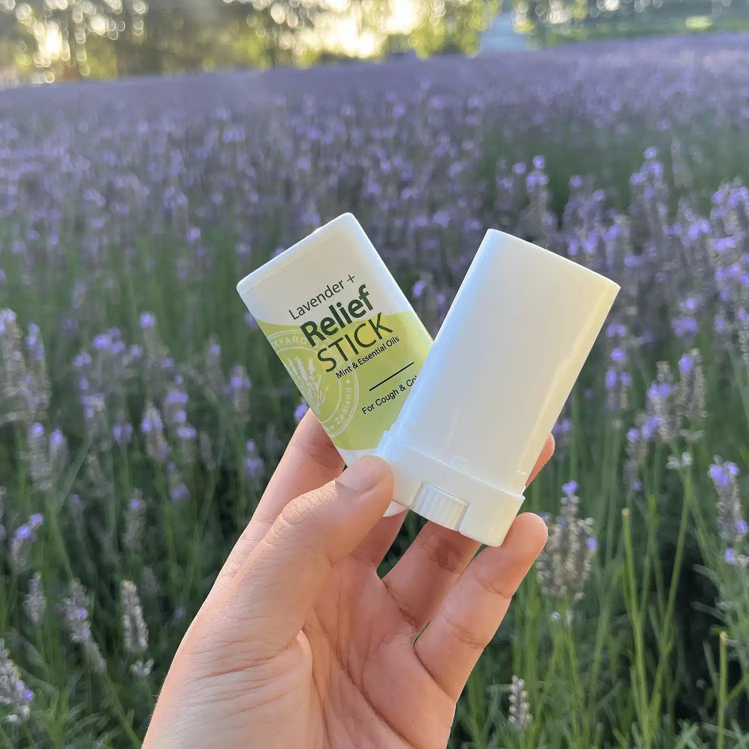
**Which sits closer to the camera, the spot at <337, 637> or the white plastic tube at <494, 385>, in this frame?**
the white plastic tube at <494, 385>

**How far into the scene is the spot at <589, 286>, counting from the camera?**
approximately 9.8 inches

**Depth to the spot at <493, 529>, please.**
approximately 9.9 inches

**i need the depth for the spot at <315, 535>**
approximately 9.5 inches

